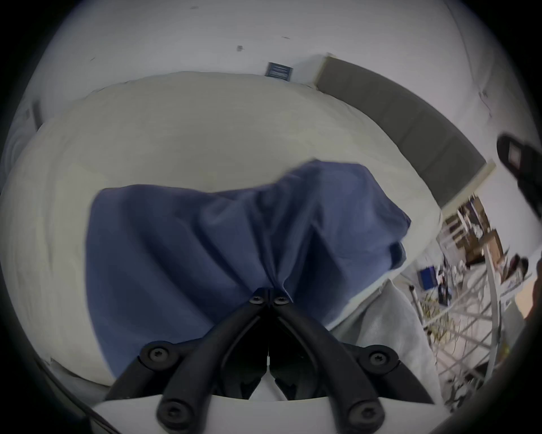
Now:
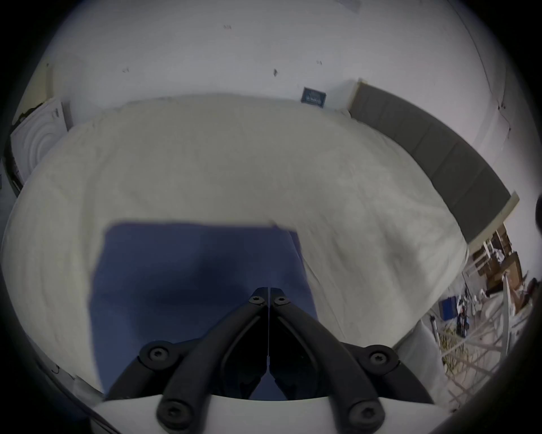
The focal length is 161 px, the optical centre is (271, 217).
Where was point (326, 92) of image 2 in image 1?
[292, 66]
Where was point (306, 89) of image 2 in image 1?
[271, 64]
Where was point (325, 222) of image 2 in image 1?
[259, 167]
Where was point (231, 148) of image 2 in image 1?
[177, 113]
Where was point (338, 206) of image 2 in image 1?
[278, 154]
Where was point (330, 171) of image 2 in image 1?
[276, 126]
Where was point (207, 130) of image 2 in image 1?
[159, 102]
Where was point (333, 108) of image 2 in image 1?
[299, 81]
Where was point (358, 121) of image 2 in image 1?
[324, 93]
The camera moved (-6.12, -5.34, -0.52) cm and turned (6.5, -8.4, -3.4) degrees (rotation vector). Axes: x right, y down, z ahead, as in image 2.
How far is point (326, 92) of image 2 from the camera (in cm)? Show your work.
Same point in image 1: (292, 66)
Lens distortion: too large to triangulate
Estimated depth ≈ 87.6 cm
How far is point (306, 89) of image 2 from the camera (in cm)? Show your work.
Same point in image 1: (271, 64)
Lens distortion: too large to triangulate
Estimated depth ≈ 85.0 cm
